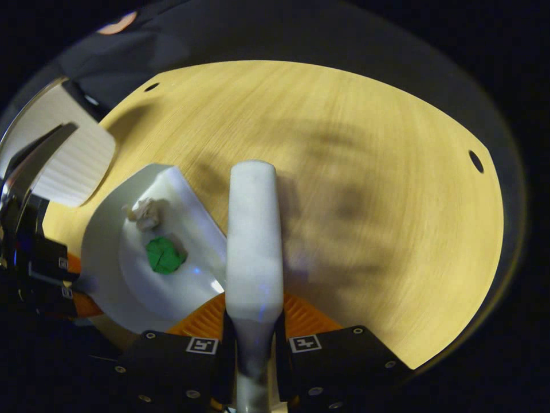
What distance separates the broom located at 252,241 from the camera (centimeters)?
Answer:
11 cm.
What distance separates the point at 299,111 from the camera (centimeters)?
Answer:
23 cm.
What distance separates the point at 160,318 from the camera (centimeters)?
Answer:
14 cm.
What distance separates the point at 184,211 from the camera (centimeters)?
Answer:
18 cm.
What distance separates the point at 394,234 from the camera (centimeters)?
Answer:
17 cm.
